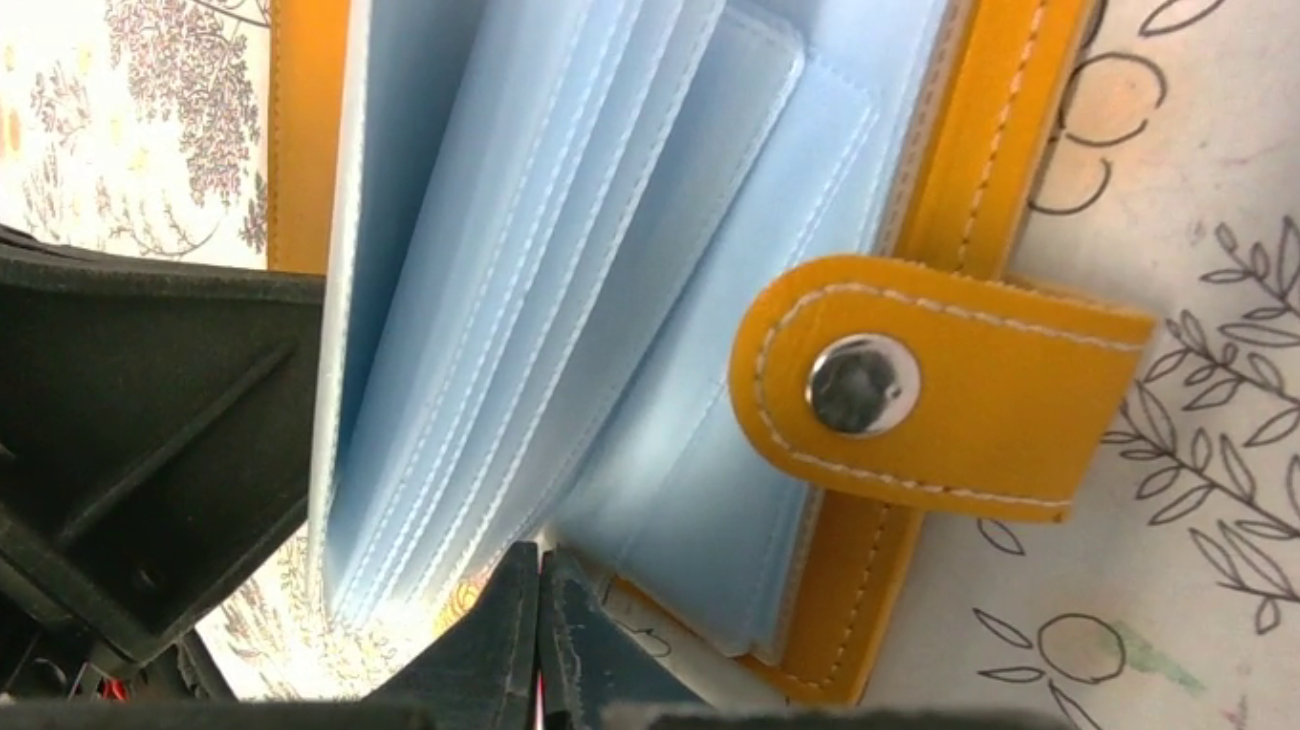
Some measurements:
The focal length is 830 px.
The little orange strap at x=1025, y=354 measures 22 mm across.
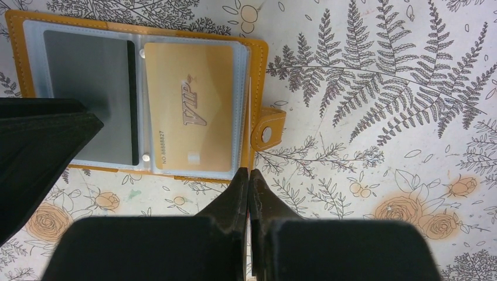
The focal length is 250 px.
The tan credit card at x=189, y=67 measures 53 mm across.
